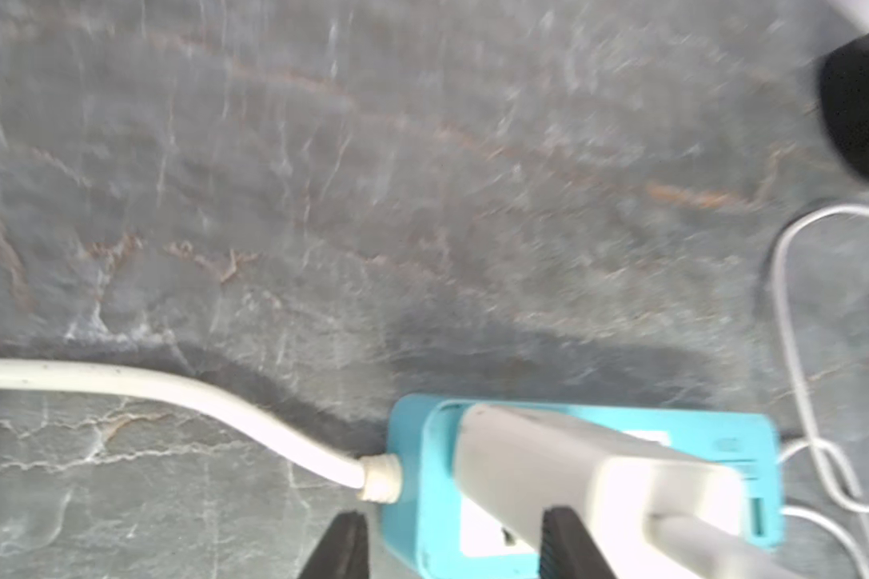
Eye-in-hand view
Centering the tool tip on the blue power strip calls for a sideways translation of 0.6 cm to the left.
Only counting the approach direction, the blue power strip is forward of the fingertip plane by 4.3 cm.
